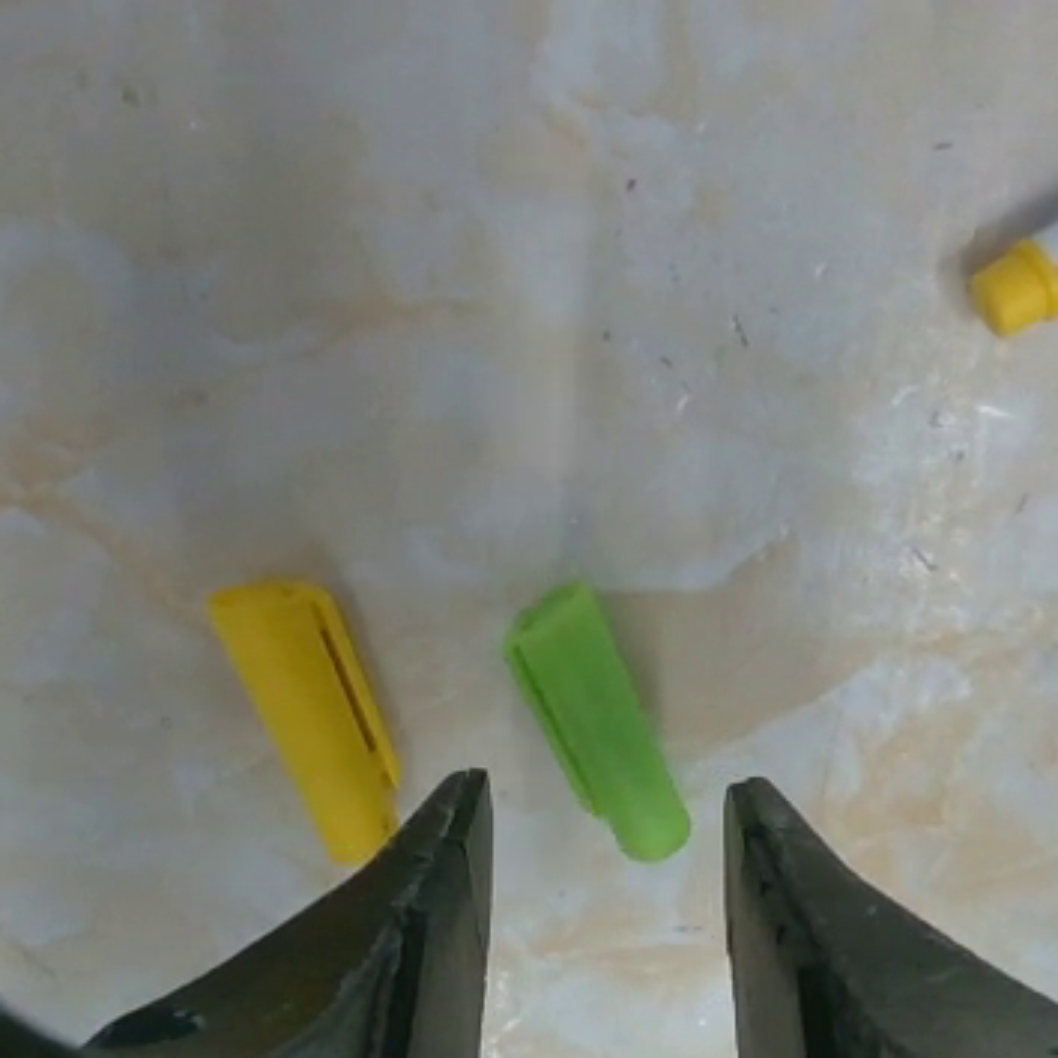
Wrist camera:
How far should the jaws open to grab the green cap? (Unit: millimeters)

13 mm

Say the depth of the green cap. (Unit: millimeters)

152 mm

